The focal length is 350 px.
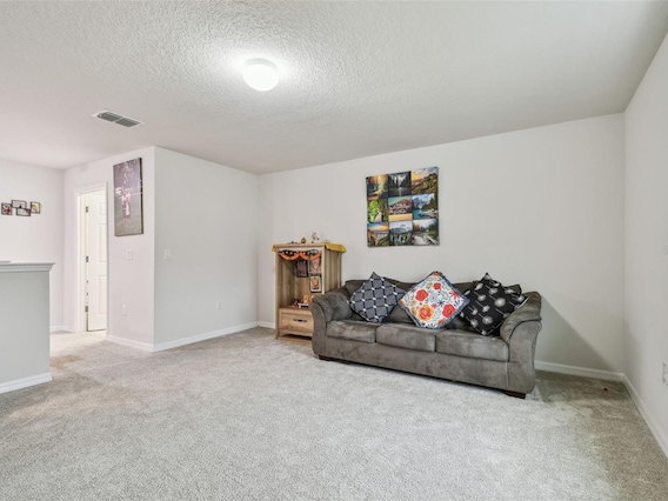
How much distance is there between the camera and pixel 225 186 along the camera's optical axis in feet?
16.6

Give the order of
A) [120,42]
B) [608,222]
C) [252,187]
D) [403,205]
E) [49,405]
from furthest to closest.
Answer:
[252,187] → [403,205] → [608,222] → [49,405] → [120,42]

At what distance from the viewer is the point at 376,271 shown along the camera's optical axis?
4503mm

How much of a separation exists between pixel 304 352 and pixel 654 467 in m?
2.99

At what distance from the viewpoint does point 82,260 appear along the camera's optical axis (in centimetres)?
513

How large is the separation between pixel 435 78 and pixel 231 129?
2076 millimetres

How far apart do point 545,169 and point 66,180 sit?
648 cm

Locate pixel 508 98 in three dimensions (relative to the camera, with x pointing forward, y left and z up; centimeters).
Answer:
(289, -144, 126)

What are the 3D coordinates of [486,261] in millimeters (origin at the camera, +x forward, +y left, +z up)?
(3793, -1648, -121)

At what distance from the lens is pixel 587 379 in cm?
323

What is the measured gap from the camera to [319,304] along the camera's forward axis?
3816mm

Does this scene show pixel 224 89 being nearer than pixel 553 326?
Yes

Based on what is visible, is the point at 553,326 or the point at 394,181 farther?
the point at 394,181

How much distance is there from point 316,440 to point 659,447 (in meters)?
1.99

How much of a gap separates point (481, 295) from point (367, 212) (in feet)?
5.97

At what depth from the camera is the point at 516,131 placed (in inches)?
143

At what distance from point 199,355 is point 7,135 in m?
3.17

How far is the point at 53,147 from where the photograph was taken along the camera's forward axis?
4144mm

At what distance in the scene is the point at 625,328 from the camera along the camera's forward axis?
311 centimetres

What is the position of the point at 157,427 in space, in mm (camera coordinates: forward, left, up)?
(2232, 1149, -1148)

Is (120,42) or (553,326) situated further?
(553,326)

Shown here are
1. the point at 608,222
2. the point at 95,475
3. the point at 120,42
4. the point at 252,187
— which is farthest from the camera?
the point at 252,187

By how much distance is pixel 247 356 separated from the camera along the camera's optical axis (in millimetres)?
3818
